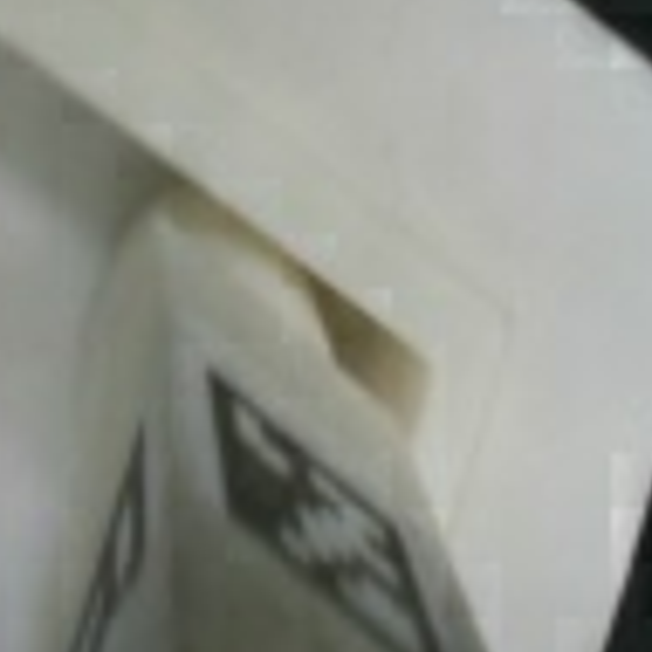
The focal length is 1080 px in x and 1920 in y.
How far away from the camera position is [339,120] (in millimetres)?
118

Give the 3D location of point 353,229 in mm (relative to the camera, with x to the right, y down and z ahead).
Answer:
(3, -6, 120)

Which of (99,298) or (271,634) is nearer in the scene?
(271,634)

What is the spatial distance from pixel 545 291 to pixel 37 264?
6.6cm

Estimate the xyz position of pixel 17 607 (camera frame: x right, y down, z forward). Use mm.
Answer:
(-43, 22, 150)

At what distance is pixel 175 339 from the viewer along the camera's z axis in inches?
3.80

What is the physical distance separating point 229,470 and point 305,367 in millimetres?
34

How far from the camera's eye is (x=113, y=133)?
0.14 m

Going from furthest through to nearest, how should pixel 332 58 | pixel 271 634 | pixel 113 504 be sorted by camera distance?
pixel 332 58 > pixel 113 504 > pixel 271 634

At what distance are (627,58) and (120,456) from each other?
0.202 feet

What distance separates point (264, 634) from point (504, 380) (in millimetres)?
61

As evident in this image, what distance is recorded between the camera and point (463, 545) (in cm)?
12.9

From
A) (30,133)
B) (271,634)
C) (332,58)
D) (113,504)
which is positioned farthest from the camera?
(30,133)

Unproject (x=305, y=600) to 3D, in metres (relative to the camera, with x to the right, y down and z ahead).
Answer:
(-0.001, 0.011, 0.077)

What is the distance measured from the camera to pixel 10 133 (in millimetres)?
139

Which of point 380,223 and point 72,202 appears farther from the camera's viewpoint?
point 72,202

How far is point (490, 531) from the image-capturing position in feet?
0.42

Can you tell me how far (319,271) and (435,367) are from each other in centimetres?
1.5

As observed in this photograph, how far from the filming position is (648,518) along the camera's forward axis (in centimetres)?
16.2

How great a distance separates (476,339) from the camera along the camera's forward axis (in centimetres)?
12.4

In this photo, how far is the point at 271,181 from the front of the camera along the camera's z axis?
11.8 centimetres

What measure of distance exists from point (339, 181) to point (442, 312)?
0.01 m

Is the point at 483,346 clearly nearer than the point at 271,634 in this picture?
No
